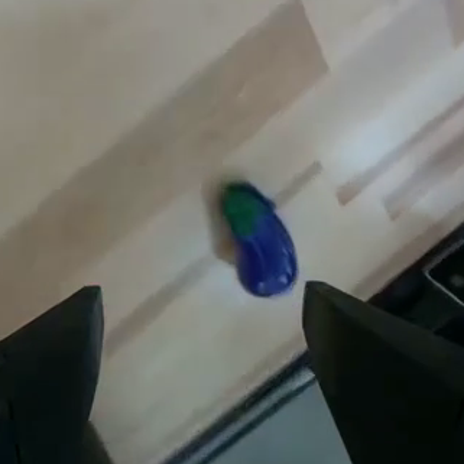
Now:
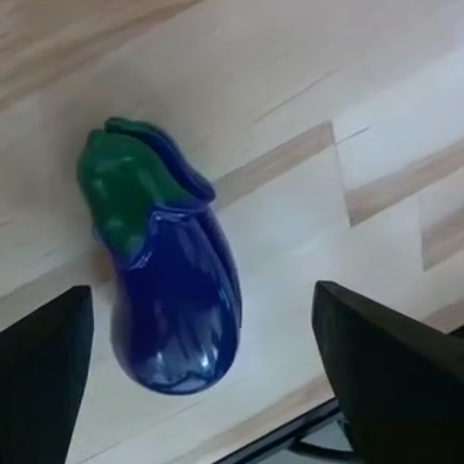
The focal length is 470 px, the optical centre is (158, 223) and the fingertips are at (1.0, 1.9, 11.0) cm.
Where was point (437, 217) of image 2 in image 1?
[389, 191]
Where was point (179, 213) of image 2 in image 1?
[265, 218]
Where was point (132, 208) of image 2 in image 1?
[247, 222]
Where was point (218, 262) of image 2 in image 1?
[284, 235]
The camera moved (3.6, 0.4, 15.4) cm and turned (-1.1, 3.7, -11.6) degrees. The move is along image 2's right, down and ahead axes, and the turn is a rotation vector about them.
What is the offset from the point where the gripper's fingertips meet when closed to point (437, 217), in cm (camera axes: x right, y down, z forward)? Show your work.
Match in image 1: (389, 191)
Lens distortion: small
Corrected for the turn = (389, 191) rotated by (1.1, -3.7, 11.6) degrees = (355, 226)
Disparity in x = 355 - 437 = -82 px
Pixels from centre = 355 - 158 = 197 px
Depth = (focal length * move right - pixels from centre * move ahead) / disparity = (470 * 3.6 - 197 * 15.4) / (-82) = (1692 - 3033.8) / (-82) = -1341.8 / (-82) = 16.4 cm
Right of the camera = (x - centre x) * depth / focal length = (437 - 158) * 16.4 / 470 = 9.7 cm
Down from the camera = (y - centre y) * depth / focal length = (217 - 223) * 16.4 / 470 = -0.2 cm
Offset = (right, down, depth) - fingertips = (9.7, -0.2, 16.4) - (1.0, 1.9, 11.0) = (8.7, -2.1, 5.4) cm
Between the fingers? no
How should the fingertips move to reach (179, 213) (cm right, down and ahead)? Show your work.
Match in image 1: (265, 218)
Lens distortion: small
Corrected for the turn = (265, 218) rotated by (1.1, -3.7, 11.6) degrees = (233, 227)
Disparity in x = 233 - 179 = 54 px
Pixels from centre = 233 - 158 = 75 px
Depth = (focal length * move right - pixels from centre * move ahead) / disparity = (470 * 3.6 - 75 * 15.4) / 54 = (1692 - 1155) / 54 = 537 / 54 = 9.9 cm
Right of the camera = (x - centre x) * depth / focal length = (179 - 158) * 9.9 / 470 = 0.4 cm
Down from the camera = (y - centre y) * depth / focal length = (213 - 223) * 9.9 / 470 = -0.2 cm
Offset = (right, down, depth) - fingertips = (0.4, -0.2, 9.9) - (1.0, 1.9, 11.0) = (-0.6, -2.1, -1.1) cm
Between the fingers? no
